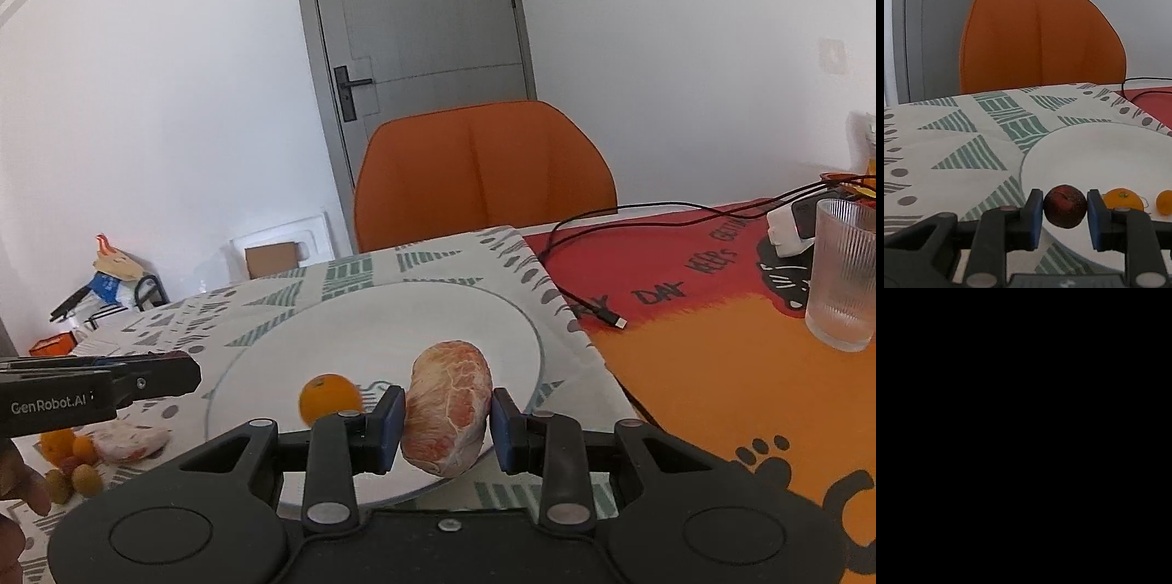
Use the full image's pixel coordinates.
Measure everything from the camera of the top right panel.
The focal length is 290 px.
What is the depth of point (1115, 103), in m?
0.463
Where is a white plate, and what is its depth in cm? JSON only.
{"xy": [1108, 148], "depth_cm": 32.1}
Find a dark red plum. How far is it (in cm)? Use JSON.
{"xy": [1065, 206], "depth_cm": 13.3}
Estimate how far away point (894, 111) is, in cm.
36.7
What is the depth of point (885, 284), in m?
0.050
